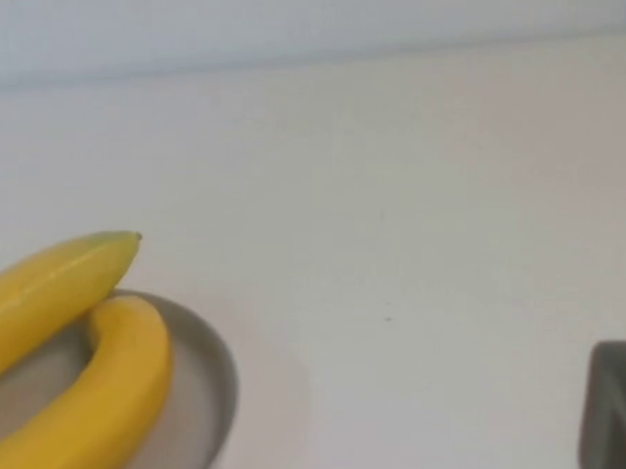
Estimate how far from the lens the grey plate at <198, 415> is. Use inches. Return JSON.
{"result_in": 14.6}

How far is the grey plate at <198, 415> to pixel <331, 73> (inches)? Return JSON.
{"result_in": 15.3}

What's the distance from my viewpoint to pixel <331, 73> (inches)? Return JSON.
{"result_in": 27.2}

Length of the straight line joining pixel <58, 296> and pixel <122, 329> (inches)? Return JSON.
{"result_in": 1.4}

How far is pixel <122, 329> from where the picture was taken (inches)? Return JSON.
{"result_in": 15.4}

